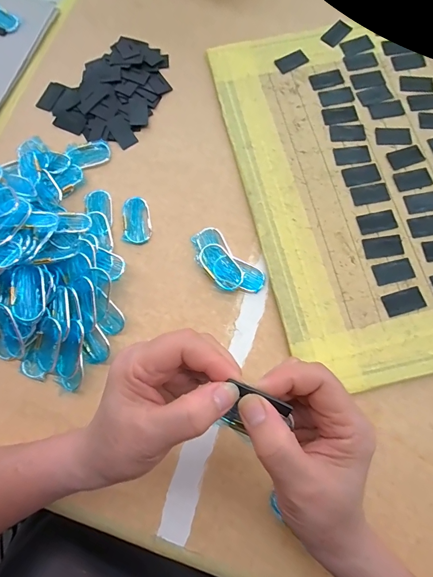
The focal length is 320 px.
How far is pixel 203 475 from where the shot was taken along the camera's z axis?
0.300 meters

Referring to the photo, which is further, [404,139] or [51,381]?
[404,139]

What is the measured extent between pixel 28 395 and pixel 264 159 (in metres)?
0.372

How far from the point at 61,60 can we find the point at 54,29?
0.061m

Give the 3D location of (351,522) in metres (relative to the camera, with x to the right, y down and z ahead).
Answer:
(0.079, 0.137, 0.188)

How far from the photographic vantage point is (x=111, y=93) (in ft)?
1.368

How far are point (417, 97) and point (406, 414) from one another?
382 mm

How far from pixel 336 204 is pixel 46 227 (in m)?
0.321

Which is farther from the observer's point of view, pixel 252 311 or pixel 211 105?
pixel 211 105

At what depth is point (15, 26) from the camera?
45.6 cm

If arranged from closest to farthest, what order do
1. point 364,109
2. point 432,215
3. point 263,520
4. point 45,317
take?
point 263,520 → point 45,317 → point 432,215 → point 364,109

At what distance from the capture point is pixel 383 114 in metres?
0.400

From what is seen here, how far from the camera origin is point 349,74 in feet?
1.371

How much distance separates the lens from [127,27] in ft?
1.504

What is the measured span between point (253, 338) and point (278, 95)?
0.315 m

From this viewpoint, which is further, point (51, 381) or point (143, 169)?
point (143, 169)

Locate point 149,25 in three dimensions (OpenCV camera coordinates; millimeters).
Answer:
(-96, -380, 463)

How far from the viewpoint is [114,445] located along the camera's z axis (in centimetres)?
18.9

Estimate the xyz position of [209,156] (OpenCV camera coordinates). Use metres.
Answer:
(-0.009, -0.164, 0.398)

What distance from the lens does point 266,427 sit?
0.183 m

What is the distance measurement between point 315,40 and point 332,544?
1.797 feet

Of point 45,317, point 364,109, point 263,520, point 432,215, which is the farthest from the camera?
point 364,109

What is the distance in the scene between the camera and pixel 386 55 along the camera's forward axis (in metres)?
0.423
